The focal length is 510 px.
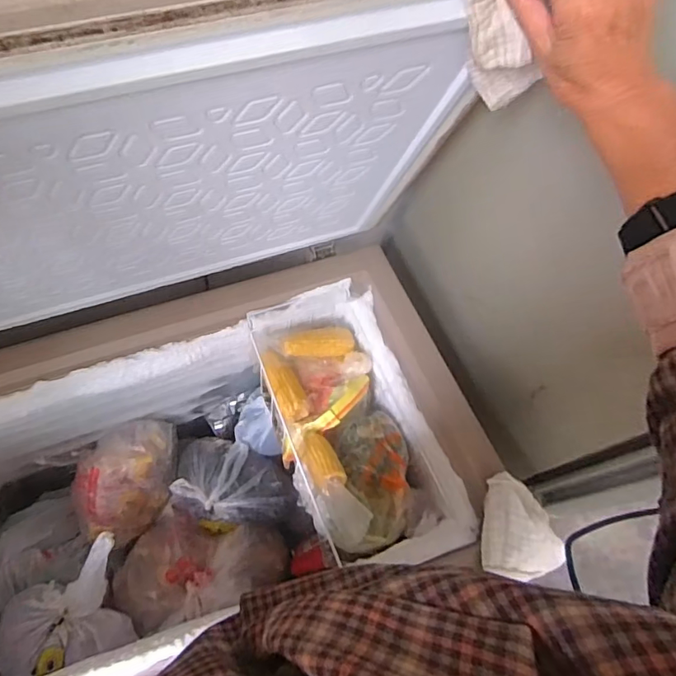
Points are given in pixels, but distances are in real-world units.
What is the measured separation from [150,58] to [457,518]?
26.44 inches

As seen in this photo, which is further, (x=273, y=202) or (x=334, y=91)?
(x=273, y=202)

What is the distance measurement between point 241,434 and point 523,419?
532 millimetres

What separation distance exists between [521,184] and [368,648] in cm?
59.7

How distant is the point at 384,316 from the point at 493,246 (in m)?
0.188

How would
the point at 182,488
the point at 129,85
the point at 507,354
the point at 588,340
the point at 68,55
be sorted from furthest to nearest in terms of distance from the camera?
the point at 182,488 → the point at 507,354 → the point at 588,340 → the point at 129,85 → the point at 68,55

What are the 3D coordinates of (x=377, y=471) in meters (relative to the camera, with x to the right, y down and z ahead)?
(0.047, 0.189, 0.757)

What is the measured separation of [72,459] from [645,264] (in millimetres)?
1000

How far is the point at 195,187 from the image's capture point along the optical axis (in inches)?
19.40

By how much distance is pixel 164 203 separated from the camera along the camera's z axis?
0.497 metres

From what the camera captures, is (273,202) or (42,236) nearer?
(42,236)

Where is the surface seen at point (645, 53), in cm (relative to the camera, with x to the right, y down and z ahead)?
(20.5, -19.8, 38.2)

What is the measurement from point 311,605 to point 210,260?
1.627ft

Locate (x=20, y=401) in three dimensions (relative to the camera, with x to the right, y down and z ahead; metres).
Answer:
(-0.461, 0.091, 0.668)

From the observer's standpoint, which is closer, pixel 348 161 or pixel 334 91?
pixel 334 91

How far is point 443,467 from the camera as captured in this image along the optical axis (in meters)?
0.762

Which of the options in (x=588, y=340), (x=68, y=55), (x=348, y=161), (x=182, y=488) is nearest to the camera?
(x=68, y=55)

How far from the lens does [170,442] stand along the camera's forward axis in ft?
3.259

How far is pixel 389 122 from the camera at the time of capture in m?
0.520

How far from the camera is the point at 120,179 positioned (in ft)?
1.400

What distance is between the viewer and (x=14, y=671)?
743mm

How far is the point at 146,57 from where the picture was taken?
315mm

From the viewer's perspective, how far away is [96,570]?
80.4 cm
